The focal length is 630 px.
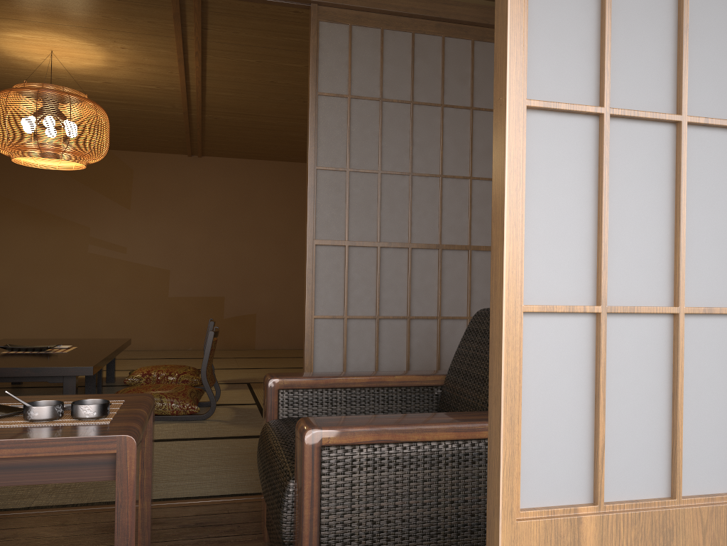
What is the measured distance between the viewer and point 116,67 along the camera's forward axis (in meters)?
4.87

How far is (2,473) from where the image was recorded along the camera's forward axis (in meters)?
1.29

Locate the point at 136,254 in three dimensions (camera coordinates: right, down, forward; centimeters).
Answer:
(-285, -40, 792)

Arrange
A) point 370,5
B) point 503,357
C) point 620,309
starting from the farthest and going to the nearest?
point 370,5 → point 620,309 → point 503,357

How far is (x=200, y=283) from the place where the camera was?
8.12 meters

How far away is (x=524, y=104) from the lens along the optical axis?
875 mm

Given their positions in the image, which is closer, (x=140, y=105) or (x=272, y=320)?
(x=140, y=105)

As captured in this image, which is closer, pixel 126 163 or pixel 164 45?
pixel 164 45

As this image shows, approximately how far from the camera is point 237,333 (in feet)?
27.0

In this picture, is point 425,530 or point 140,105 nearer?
point 425,530

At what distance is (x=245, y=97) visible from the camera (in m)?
5.60

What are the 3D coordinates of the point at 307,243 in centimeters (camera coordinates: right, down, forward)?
(-22, -16, 247)

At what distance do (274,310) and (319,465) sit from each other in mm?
7135

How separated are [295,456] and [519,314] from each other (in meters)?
0.72

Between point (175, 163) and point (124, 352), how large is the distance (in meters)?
2.46

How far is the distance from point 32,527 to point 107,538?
0.29m

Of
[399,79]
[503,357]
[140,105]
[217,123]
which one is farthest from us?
[217,123]

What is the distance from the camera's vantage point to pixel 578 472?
3.31m

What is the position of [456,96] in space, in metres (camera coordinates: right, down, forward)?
(0.56, -1.14, 3.78)

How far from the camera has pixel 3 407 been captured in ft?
5.04

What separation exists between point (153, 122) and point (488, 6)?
4736 mm

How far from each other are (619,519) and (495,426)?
233 millimetres

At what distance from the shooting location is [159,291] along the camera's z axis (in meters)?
7.99
